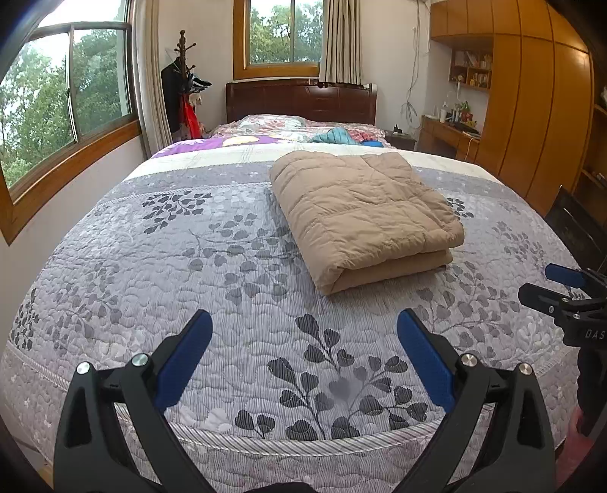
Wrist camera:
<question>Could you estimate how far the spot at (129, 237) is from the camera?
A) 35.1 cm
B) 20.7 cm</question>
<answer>A</answer>
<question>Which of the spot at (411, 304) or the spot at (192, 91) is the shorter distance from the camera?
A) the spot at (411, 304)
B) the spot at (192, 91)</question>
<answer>A</answer>
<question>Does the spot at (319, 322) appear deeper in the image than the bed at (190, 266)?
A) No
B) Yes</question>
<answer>A</answer>
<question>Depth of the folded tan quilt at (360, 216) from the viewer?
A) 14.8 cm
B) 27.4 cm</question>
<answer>B</answer>
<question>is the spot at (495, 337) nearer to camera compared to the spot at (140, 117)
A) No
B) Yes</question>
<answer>B</answer>
